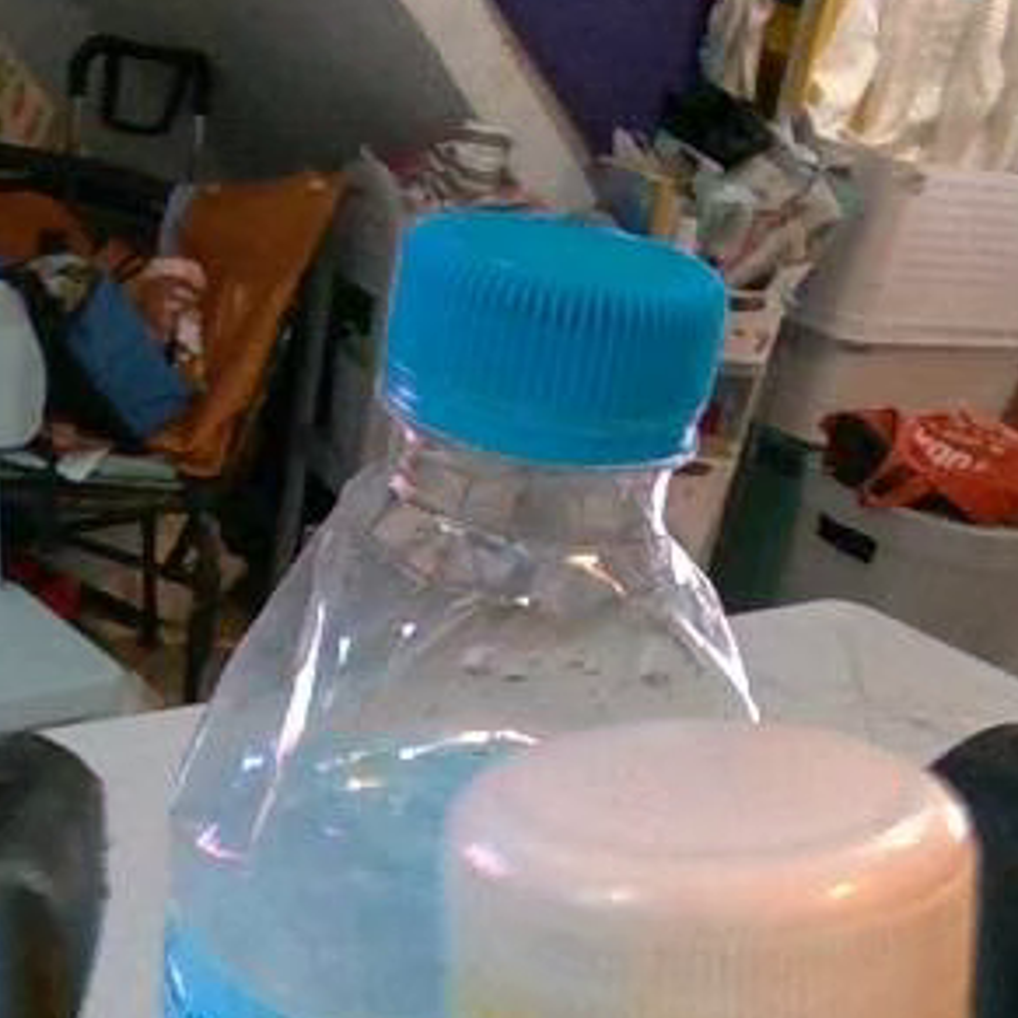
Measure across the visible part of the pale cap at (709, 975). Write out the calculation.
Actual size ≈ 2.8 cm
Opposite edges: (450, 972), (975, 980)
Size in pixels = √((975 - 450)² + (980 - 972)²) = 525 px
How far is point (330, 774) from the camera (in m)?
0.146
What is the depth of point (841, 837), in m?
0.072
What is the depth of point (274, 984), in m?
0.148
